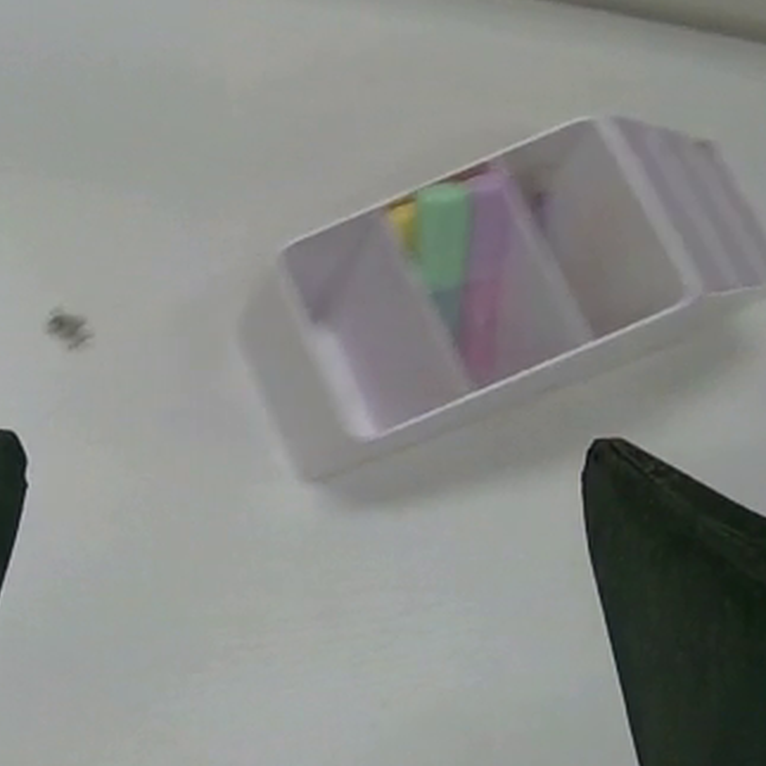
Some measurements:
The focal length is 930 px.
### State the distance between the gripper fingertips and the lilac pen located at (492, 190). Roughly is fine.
274 mm

